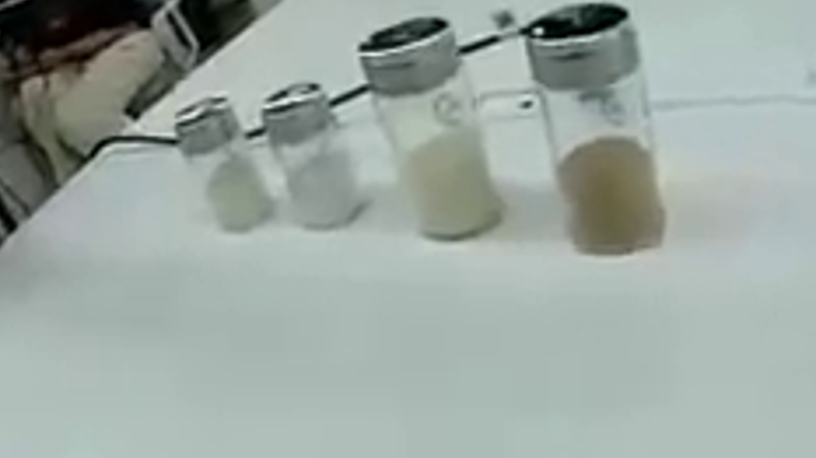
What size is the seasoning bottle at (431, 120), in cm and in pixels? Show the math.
Physical size ≈ 12.8 cm
Edges: (399, 26), (471, 234)
Size in the image = sqrt((471 - 399)^2 + (234 - 26)^2) = 220 px
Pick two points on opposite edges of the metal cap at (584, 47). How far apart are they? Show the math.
Physical size ≈ 5.4 cm
Edges: (527, 47), (639, 47)
Size in the image = 639 - 527 = 112 px
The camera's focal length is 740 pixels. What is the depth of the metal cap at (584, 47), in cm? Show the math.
Depth = focal length * physical size / size in the image = 740 * 5.4 / 112 = 35.7 cm
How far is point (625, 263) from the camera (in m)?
0.372
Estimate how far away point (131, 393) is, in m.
0.405
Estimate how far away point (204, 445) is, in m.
0.351
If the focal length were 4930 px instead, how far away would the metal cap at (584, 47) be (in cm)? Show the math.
Depth = focal length * physical size / size in the image = 4930 * 5.4 / 112 = 237.7 cm
